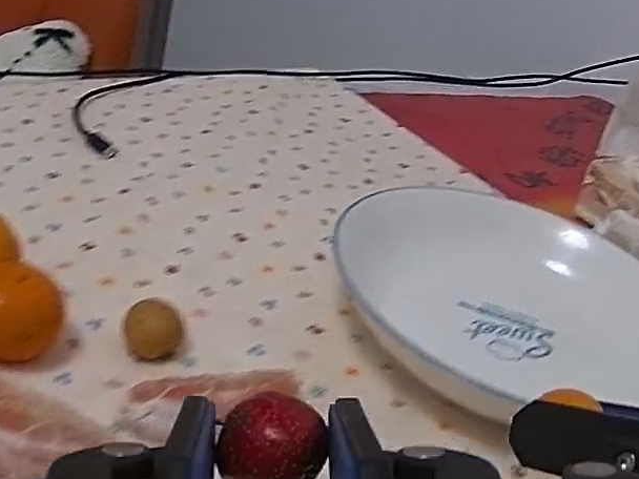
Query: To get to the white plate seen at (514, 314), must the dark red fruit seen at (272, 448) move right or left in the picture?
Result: Right.
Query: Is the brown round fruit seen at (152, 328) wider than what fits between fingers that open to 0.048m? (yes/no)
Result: No.
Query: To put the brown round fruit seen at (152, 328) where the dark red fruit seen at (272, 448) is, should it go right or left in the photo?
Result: Right.
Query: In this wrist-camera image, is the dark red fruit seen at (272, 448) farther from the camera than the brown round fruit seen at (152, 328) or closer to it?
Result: Closer.
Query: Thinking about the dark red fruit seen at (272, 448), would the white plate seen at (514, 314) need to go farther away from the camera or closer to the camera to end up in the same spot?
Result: Closer.
